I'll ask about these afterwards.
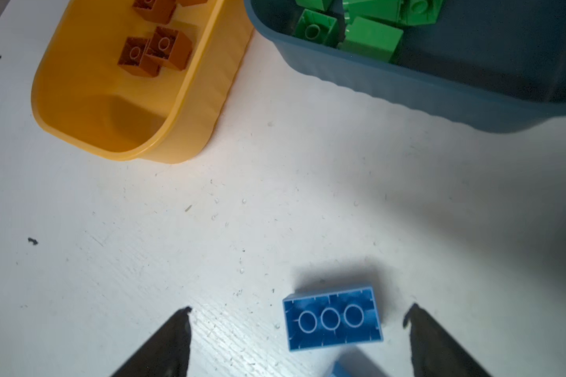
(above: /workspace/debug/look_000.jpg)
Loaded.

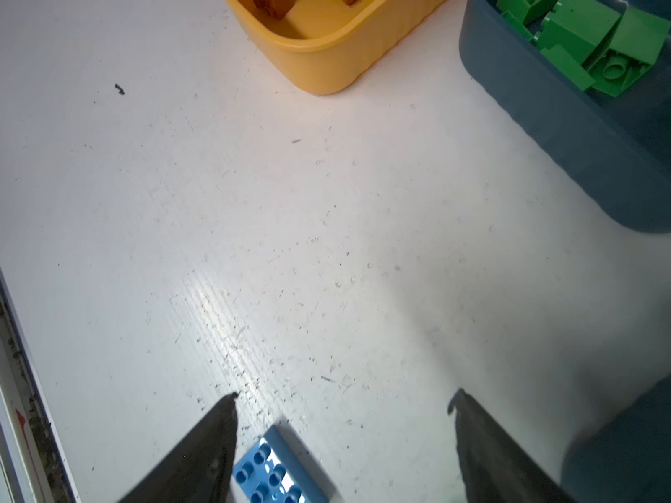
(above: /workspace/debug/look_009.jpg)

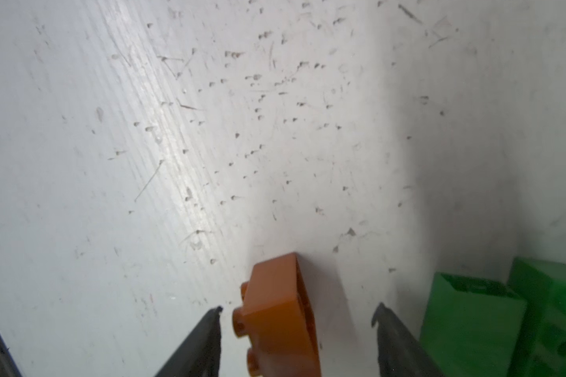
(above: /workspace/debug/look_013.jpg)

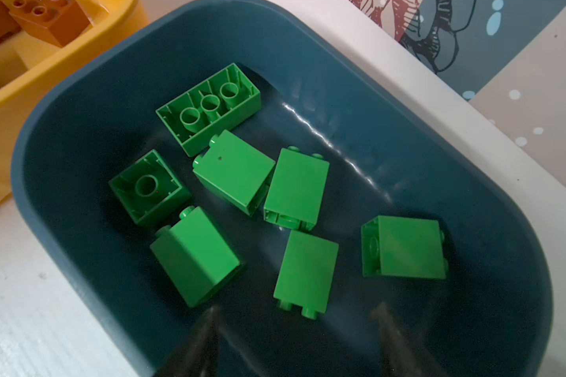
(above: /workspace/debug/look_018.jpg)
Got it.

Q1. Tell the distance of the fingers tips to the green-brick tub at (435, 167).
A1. The green-brick tub at (435, 167) is 11.3 centimeters away.

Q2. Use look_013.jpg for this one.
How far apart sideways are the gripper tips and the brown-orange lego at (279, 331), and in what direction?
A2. It comes to 0.6 centimeters to the left.

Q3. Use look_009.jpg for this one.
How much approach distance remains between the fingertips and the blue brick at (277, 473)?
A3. Approximately 4.1 centimeters.

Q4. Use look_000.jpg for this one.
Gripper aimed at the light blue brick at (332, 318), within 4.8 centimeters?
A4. No

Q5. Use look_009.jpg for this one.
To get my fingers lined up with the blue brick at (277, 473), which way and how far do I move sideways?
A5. Should be 4.4 centimeters to the left.

